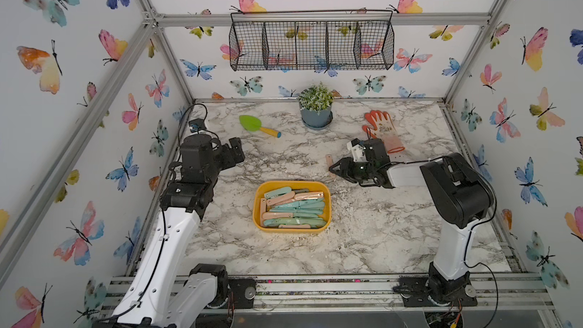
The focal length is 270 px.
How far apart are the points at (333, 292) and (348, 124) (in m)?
0.621
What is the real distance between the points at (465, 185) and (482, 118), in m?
0.620
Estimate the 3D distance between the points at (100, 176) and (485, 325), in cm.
111.4
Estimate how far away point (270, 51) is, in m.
1.029
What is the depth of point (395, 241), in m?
0.850
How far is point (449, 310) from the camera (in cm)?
73.5
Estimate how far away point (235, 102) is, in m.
1.245
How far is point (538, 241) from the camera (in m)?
0.784
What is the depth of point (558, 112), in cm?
73.3
